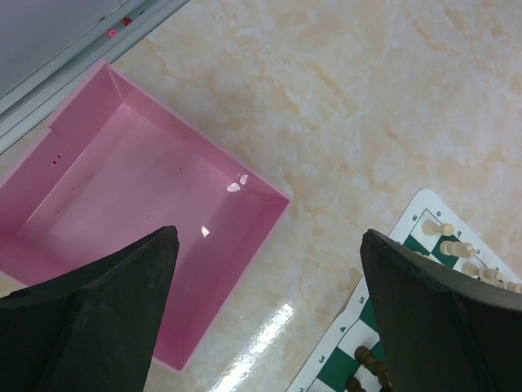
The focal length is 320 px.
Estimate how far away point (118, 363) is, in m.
0.093
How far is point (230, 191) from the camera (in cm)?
30.2
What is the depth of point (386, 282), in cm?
11.6
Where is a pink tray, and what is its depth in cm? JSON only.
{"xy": [122, 188], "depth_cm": 27.7}
